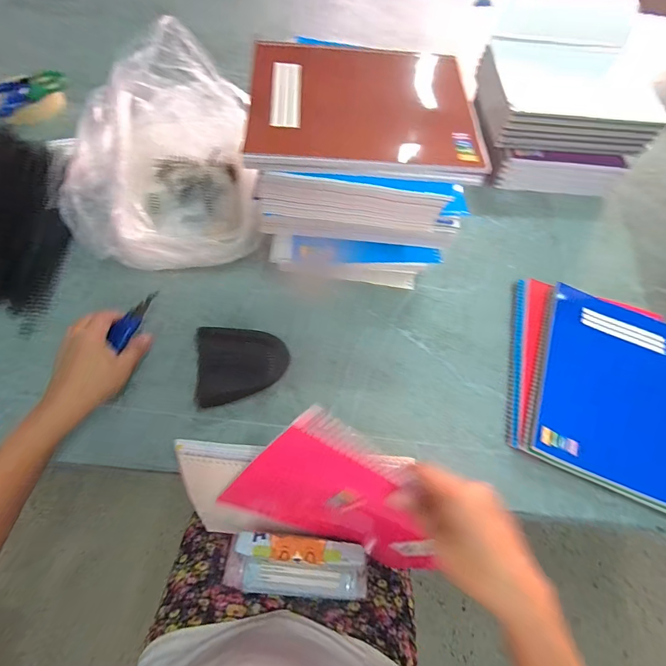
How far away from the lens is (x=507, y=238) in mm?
571

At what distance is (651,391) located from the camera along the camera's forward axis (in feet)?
1.496

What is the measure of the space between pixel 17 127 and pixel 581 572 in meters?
1.806

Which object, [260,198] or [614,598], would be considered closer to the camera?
[260,198]

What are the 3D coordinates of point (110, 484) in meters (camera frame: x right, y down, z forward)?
(-0.724, 0.494, 1.164)

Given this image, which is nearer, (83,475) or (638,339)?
(638,339)

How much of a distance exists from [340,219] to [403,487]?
314mm

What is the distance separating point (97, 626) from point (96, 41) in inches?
66.83

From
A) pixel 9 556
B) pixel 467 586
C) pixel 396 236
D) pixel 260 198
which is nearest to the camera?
pixel 467 586

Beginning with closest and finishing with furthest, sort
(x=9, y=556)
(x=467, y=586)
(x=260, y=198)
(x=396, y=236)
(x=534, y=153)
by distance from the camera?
(x=467, y=586) → (x=260, y=198) → (x=396, y=236) → (x=534, y=153) → (x=9, y=556)

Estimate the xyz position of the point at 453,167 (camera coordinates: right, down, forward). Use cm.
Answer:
(12.9, -17.7, 38.3)

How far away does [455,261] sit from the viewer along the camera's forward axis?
551 mm

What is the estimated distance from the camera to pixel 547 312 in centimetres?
48.8

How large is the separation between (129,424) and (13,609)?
120.9 centimetres

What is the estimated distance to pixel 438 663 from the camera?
1.046 meters

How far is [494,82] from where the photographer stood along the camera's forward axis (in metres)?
0.601

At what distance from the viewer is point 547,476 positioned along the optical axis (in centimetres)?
41.3

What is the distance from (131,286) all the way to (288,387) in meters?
0.271

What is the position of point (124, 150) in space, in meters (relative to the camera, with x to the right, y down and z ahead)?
(-0.279, -0.244, 0.479)

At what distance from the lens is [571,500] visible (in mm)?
410

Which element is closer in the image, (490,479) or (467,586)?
(467,586)

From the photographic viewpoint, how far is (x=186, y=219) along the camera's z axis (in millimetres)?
553

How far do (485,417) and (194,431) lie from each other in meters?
0.355
